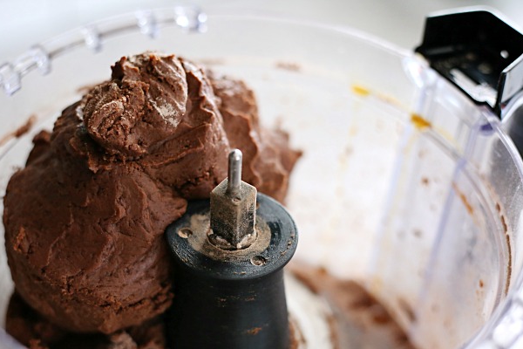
Tell me the distance from the viewpoint to the metal shaft located at <233, 208>. In millimetres, please. A rough figure will do. 383 millimeters.
Tell me the distance from the viewpoint to the spot at <79, 56>. In millimetres, please. A rough figure will do. 483 millimeters.
Tell me the distance from the viewpoint to the spot at <305, 34>. In millimetres, please. A rough figure will do. 505 millimeters.
Tell me the distance from the viewpoint to the spot at <220, 45>. In millimetres, please. A rough figure will do. 521 millimeters.
Tell me the distance from the viewpoint to the spot at <26, 206>. In millimetres, please. A rough figure will do. 409 millimeters.
Judging from the image, how far is the spot at <220, 45> from the metal shaft located at <233, 208>? In millimetres, please. A rough figure will do. 158 millimeters.
